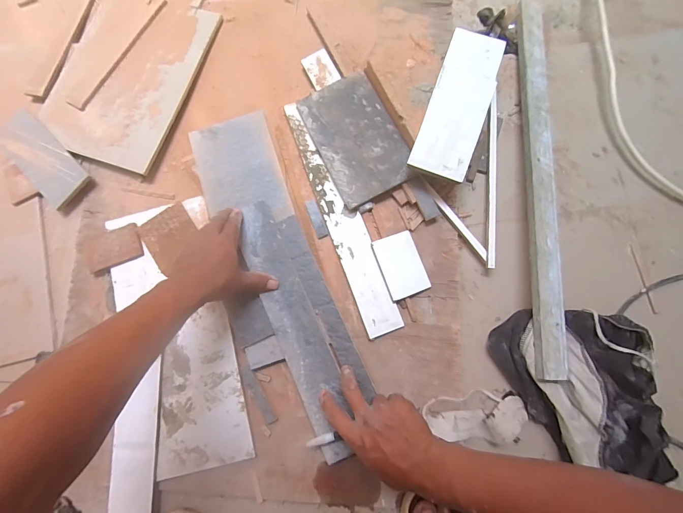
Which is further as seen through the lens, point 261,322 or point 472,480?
point 261,322

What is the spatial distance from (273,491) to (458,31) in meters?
0.725

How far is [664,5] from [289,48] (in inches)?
25.58

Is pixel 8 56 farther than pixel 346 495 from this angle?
Yes

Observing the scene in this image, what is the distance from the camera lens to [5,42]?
0.646m

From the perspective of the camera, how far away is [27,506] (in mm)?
201

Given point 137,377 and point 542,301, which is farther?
point 542,301

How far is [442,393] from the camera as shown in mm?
485

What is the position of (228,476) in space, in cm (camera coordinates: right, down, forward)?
(-16.1, 31.4, 47.7)

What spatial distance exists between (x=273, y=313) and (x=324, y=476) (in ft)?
0.784

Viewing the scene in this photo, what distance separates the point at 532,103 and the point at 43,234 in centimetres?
81.8

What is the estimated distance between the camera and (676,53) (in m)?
0.549

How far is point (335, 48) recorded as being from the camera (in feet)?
1.886

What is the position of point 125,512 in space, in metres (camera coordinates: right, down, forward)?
(-0.300, 0.355, 0.465)

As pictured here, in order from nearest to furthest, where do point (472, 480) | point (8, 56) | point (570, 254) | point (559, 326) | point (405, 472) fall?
1. point (472, 480)
2. point (405, 472)
3. point (559, 326)
4. point (570, 254)
5. point (8, 56)

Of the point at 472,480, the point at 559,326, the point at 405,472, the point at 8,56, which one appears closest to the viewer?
the point at 472,480

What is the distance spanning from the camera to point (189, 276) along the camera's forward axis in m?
0.374

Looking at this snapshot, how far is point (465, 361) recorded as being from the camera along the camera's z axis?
0.500 m

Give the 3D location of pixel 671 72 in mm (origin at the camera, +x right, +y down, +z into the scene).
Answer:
(535, -299, 543)

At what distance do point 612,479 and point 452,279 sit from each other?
289 millimetres

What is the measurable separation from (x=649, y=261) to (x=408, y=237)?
361 mm

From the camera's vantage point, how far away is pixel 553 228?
1.529 feet

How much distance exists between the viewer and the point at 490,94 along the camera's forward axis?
0.480m
